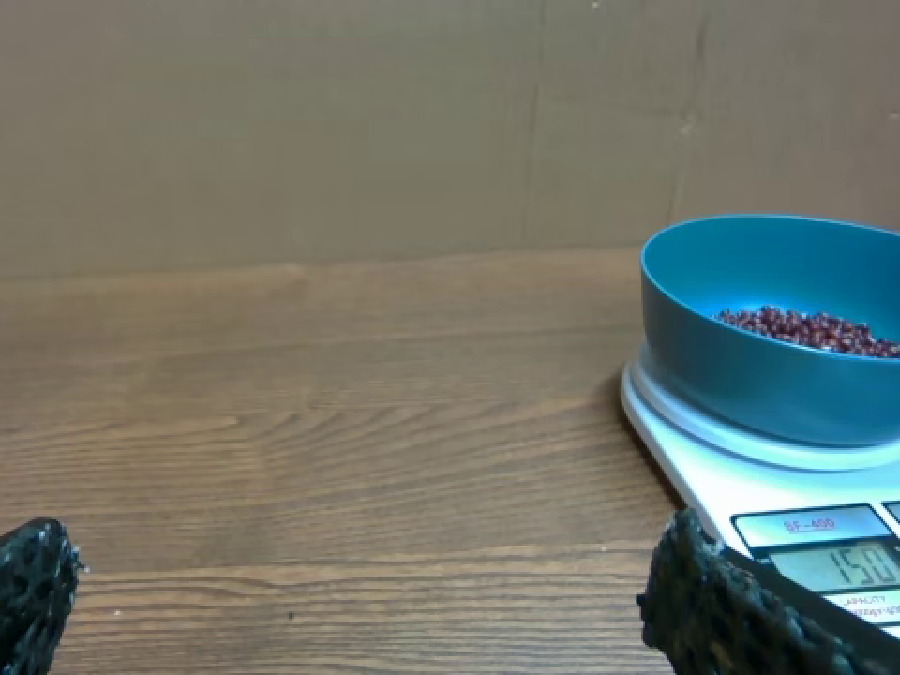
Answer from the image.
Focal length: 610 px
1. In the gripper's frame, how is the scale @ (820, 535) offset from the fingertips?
Right by 20.4 cm, down by 12.8 cm, forward by 13.7 cm.
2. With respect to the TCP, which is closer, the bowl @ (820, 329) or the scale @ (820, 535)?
The scale.
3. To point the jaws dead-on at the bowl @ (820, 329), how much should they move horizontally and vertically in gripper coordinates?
Right by 26.2 cm, down by 7.8 cm.
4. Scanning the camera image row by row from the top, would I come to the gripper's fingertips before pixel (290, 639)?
Yes.
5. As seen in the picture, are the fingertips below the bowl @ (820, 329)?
Yes.
